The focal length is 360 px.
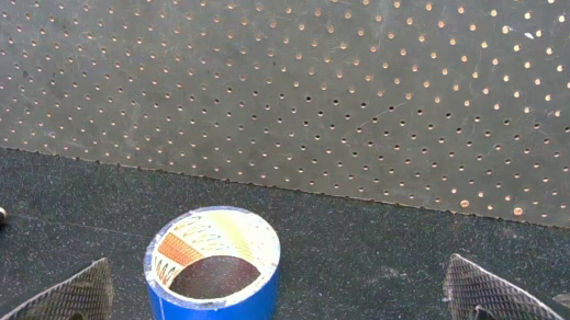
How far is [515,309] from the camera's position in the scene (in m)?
0.073

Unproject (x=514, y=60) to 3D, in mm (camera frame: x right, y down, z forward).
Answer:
(189, -82, 295)

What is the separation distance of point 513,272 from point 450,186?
0.090 m

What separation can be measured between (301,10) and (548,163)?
264 mm

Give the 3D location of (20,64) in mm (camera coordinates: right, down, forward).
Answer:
(-281, -102, 372)

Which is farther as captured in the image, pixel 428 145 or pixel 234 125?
pixel 234 125

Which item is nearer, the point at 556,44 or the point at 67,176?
the point at 556,44

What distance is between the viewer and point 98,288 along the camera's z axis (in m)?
0.089

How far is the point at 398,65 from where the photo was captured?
1.024 ft

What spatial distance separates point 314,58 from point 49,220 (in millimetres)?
281

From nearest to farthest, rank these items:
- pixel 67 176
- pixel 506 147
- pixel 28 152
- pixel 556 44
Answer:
pixel 556 44, pixel 506 147, pixel 67 176, pixel 28 152

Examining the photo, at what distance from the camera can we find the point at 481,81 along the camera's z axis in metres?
0.307

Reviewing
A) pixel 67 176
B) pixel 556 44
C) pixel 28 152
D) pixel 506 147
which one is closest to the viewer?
pixel 556 44

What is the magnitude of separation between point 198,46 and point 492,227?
33.3 cm

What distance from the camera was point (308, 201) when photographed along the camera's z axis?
373mm

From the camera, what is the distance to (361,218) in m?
0.354

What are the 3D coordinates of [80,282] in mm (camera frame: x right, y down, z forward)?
(-47, 28, 81)

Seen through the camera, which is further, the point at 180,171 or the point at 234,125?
the point at 180,171

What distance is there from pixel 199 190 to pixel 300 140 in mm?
118

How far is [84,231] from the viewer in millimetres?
315

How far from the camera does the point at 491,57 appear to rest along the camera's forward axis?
297mm

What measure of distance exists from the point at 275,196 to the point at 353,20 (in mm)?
187

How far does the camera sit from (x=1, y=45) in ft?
1.197
